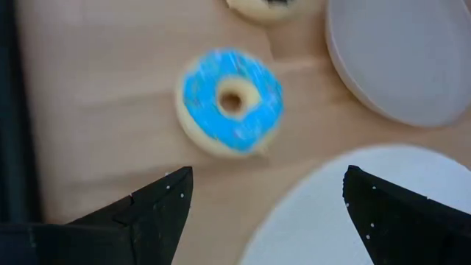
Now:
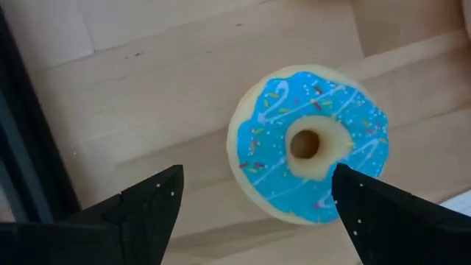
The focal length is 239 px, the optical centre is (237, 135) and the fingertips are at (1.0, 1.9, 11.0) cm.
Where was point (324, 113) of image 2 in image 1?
[243, 75]
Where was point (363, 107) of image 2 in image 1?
[266, 78]
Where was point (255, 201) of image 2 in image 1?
[190, 129]
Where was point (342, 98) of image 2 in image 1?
[255, 69]
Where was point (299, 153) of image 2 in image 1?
[227, 108]
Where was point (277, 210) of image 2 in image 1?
[207, 136]
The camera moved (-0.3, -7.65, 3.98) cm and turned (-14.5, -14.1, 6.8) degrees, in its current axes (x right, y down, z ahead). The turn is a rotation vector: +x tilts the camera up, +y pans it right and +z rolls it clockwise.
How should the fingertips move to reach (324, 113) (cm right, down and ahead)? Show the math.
Match in image 1: (243, 75)
Lens distortion: small
Without the rotation = (243, 75) rotated by (14.5, 14.1, -6.8) degrees = (295, -3)
Disparity in y = -3 - 113 = -116 px
Pixels from centre = -3 - 135 = -138 px
Depth = (focal length × move down - pixels from centre × move ahead) / disparity = (239 × (-7.65) - (-138) × 3.98) / (-116) = (-1828.35 - (-549.24)) / (-116) = -1279.11 / (-116) = 11.0 cm
Right of the camera = (x - centre x) × depth / focal length = (324 - 237) × 11.0 / 239 = 4.0 cm
Down from the camera = (y - centre y) × depth / focal length = (113 - 135) × 11.0 / 239 = -1.0 cm
Offset = (right, down, depth) - fingertips = (4.0, -1.0, 11.0) - (1.0, 1.9, 11.0) = (3.0, -2.9, 0.0) cm
Between the fingers? no
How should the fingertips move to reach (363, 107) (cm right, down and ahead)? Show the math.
Match in image 1: (266, 78)
Lens distortion: small
Without the rotation = (266, 78) rotated by (14.5, 14.1, -6.8) degrees = (323, -6)
Disparity in y = -6 - 107 = -113 px
Pixels from centre = -6 - 135 = -141 px
Depth = (focal length × move down - pixels from centre × move ahead) / disparity = (239 × (-7.65) - (-141) × 3.98) / (-113) = (-1828.35 - (-561.18)) / (-113) = -1267.17 / (-113) = 11.2 cm
Right of the camera = (x - centre x) × depth / focal length = (363 - 237) × 11.2 / 239 = 5.9 cm
Down from the camera = (y - centre y) × depth / focal length = (107 - 135) × 11.2 / 239 = -1.3 cm
Offset = (right, down, depth) - fingertips = (5.9, -1.3, 11.2) - (1.0, 1.9, 11.0) = (4.9, -3.2, 0.2) cm
Between the fingers? no
